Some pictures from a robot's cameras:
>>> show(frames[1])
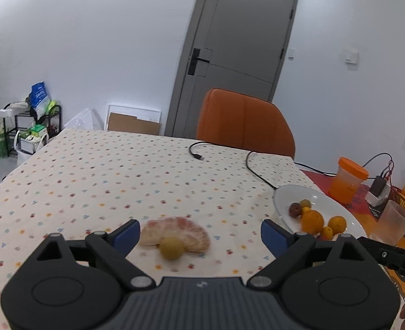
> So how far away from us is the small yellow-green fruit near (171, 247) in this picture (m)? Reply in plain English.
Looking through the camera, the small yellow-green fruit near (171, 247) is about 0.203 m away.
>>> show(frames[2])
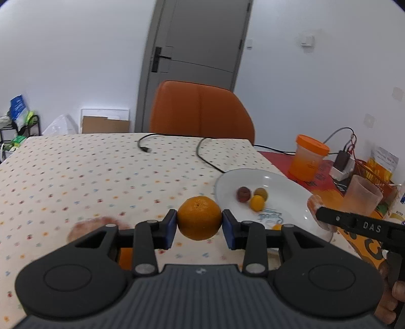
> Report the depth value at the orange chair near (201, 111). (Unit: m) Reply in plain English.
The picture puts the orange chair near (201, 111) at a depth of 0.722 m.
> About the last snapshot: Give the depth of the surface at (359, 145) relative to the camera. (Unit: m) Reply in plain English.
From the look of it, the surface at (359, 145) is 0.625 m from the camera.
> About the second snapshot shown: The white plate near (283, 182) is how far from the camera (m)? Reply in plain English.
Relative to the camera, the white plate near (283, 182) sits at a depth of 0.348 m.
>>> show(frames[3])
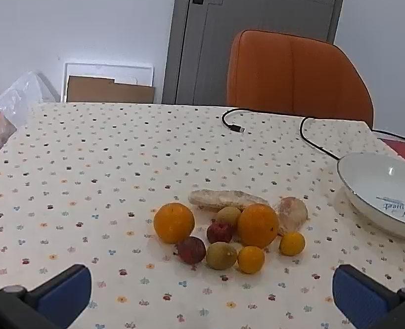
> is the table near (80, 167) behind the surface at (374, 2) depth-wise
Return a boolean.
False
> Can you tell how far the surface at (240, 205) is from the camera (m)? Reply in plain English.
The distance between the lens and the surface at (240, 205) is 0.387 m.
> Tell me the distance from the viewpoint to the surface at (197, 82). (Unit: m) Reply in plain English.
The surface at (197, 82) is at a depth of 1.907 m.
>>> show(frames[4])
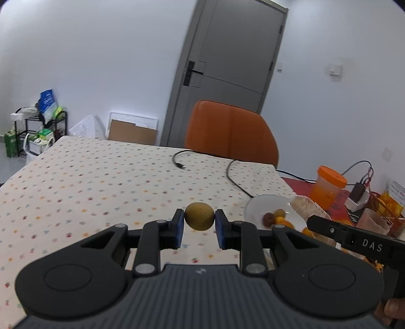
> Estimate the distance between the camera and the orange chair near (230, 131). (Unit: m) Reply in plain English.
The picture puts the orange chair near (230, 131) at a depth of 0.760 m.
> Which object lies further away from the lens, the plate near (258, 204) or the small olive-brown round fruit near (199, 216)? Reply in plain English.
Of the plate near (258, 204) and the small olive-brown round fruit near (199, 216), the more distant from the viewpoint is the plate.
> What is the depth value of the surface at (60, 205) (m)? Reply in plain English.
From the lens, the surface at (60, 205) is about 0.238 m away.
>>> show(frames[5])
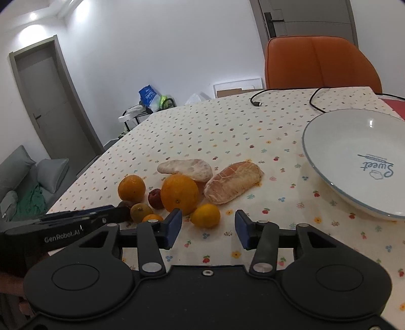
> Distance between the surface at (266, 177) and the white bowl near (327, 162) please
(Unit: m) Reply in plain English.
From the surface at (266, 177) to the white bowl near (327, 162) it is 0.074 m.
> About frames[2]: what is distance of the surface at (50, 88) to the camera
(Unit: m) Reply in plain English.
The surface at (50, 88) has a depth from the camera of 1.166 m.
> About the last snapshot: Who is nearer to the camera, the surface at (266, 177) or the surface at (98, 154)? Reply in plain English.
In the depth comparison of the surface at (266, 177) and the surface at (98, 154), the closer one is the surface at (266, 177).
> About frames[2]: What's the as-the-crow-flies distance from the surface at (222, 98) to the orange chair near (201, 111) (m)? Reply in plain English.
Measured in 3D, the distance from the surface at (222, 98) to the orange chair near (201, 111) is 0.116 m.
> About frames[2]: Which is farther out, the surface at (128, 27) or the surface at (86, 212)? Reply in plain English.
Out of the surface at (128, 27) and the surface at (86, 212), the one further from the camera is the surface at (128, 27).
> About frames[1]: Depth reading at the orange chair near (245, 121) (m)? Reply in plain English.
The distance between the lens and the orange chair near (245, 121) is 0.774 m.
